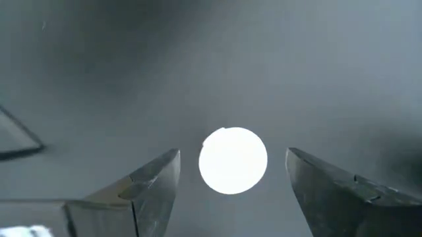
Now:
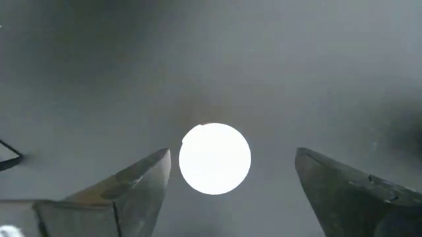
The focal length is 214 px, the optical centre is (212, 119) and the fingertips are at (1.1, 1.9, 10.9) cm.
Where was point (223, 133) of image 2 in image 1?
[243, 137]
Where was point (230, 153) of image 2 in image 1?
[250, 154]
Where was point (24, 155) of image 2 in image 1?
[44, 145]
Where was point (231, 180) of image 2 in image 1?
[247, 180]
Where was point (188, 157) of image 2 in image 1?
[209, 157]
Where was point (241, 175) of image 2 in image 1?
[256, 177]
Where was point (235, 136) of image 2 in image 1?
[254, 141]
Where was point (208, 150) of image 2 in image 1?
[230, 150]
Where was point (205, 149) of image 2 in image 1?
[228, 149]
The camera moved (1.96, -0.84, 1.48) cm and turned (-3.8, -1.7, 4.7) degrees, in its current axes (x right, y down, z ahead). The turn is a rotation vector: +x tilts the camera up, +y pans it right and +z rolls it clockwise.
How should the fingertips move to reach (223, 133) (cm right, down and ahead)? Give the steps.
Match in image 1: (243, 137)
Lens distortion: small
Without the rotation = (243, 137) rotated by (3.8, 1.7, -4.7) degrees = (250, 120)
Parallax in x = 250 − 223 = 27 px
Pixels from centre = 250 − 212 = 38 px
Depth = (focal length × move right − pixels from centre × move ahead) ÷ parallax = (214 × 1.96 − 38 × 1.48) ÷ 27 = (419.44 − 56.24) ÷ 27 = 363.2 ÷ 27 = 13.5 cm
Right of the camera = (x − centre x) × depth ÷ focal length = (223 − 212) × 13.5 ÷ 214 = 0.7 cm
Down from the camera = (y − centre y) × depth ÷ focal length = (133 − 119) × 13.5 ÷ 214 = 0.9 cm
Offset = (right, down, depth) − fingertips = (0.7, 0.9, 13.5) − (1.1, 1.9, 10.9) = (-0.4, -1.0, 2.6) cm
Between the fingers? no
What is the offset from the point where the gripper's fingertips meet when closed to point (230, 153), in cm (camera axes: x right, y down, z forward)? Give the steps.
Match in image 1: (250, 154)
Lens distortion: small
Without the rotation = (250, 154) rotated by (3.8, 1.7, -4.7) degrees = (258, 136)
Parallax in x = 258 − 230 = 28 px
Pixels from centre = 258 − 212 = 46 px
Depth = (focal length × move right − pixels from centre × move ahead) ÷ parallax = (214 × 1.96 − 46 × 1.48) ÷ 28 = (419.44 − 68.08) ÷ 28 = 351.36 ÷ 28 = 12.5 cm
Right of the camera = (x − centre x) × depth ÷ focal length = (230 − 212) × 12.5 ÷ 214 = 1.1 cm
Down from the camera = (y − centre y) × depth ÷ focal length = (153 − 119) × 12.5 ÷ 214 = 2.0 cm
Offset = (right, down, depth) − fingertips = (1.1, 2.0, 12.5) − (1.1, 1.9, 10.9) = (0.0, 0.1, 1.6) cm
Between the fingers? maybe
